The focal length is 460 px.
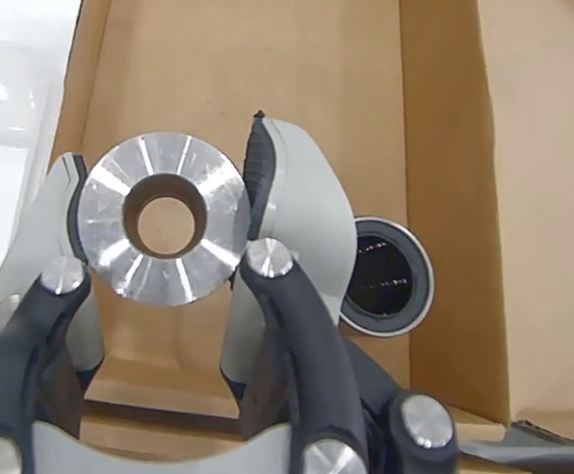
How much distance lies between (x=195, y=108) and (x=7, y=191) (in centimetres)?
12.2

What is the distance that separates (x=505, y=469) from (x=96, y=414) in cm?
17.1

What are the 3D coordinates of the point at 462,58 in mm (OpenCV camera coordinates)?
(100, -102, 273)

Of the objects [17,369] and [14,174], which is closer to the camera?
[17,369]

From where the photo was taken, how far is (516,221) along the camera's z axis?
0.252 meters

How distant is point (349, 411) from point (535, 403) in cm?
20.1

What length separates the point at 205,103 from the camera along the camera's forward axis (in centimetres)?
27.6

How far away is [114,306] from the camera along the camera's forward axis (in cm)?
24.4

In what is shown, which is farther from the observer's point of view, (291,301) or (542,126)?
(542,126)

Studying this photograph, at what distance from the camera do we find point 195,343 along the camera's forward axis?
0.255 meters

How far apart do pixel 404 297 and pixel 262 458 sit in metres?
0.163

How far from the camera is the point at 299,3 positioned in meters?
0.306

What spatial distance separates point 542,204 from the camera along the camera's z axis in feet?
0.897

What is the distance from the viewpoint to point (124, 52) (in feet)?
0.866

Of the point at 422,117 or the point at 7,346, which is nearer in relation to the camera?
the point at 7,346

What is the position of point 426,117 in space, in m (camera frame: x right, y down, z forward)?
(0.084, -0.074, 0.298)

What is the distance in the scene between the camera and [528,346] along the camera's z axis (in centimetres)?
24.2
